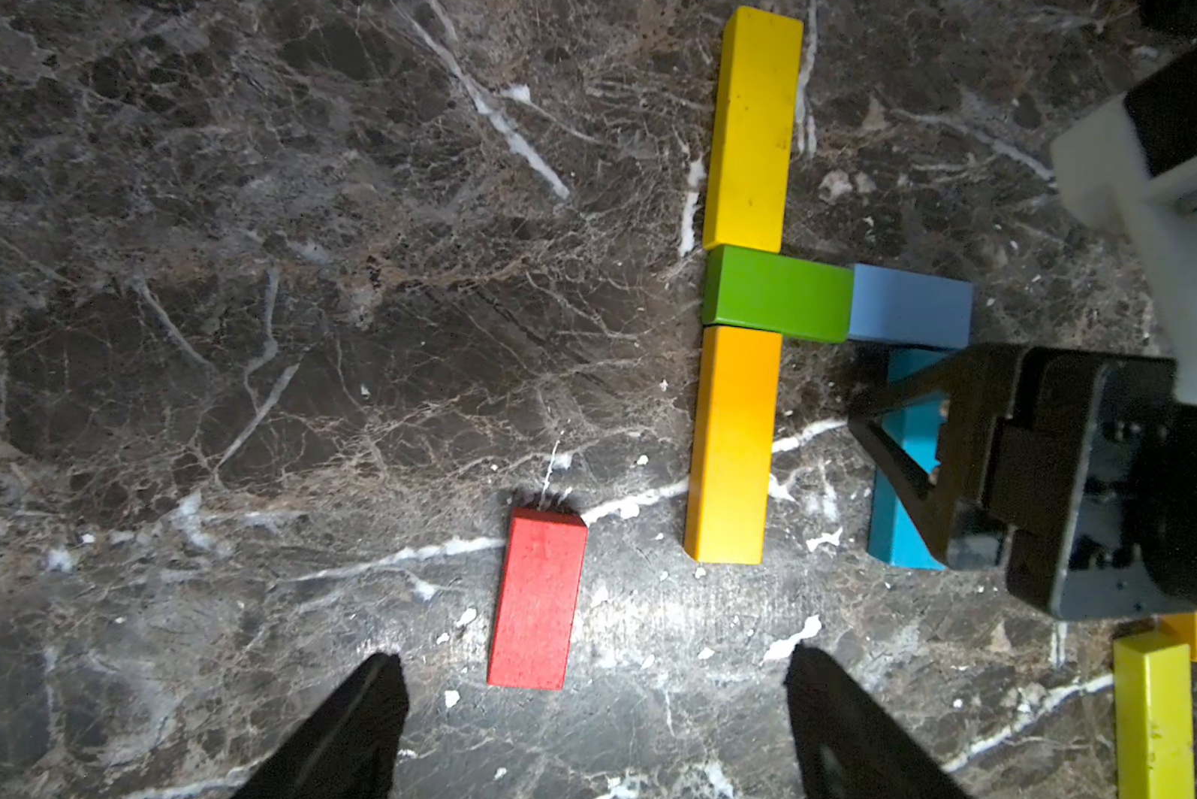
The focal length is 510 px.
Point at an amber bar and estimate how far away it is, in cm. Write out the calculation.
Pixel: (728, 445)
Edges: (693, 442), (771, 449)
Apparent size = √((771 − 693)² + (449 − 442)²) = 78 px
Physical size ≈ 3.2 cm
Distance from the camera = focal length × physical size ÷ apparent size = 510 × 3.2 ÷ 78 = 20.9 cm
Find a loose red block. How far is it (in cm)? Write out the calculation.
Pixel: (539, 599)
Edges: (499, 584), (577, 597)
Apparent size = √((577 − 499)² + (597 − 584)²) = 79 px
Physical size ≈ 3.1 cm
Distance from the camera = focal length × physical size ÷ apparent size = 510 × 3.1 ÷ 79 = 20.0 cm
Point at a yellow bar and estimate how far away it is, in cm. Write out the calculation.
Pixel: (752, 126)
Edges: (714, 127), (792, 135)
Apparent size = √((792 − 714)² + (135 − 127)²) = 78 px
Physical size ≈ 3.3 cm
Distance from the camera = focal length × physical size ÷ apparent size = 510 × 3.3 ÷ 78 = 21.6 cm
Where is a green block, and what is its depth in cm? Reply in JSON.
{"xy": [776, 295], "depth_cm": 20.8}
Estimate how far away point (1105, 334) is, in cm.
25.8
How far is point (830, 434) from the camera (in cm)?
23.2
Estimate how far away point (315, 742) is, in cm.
7.1
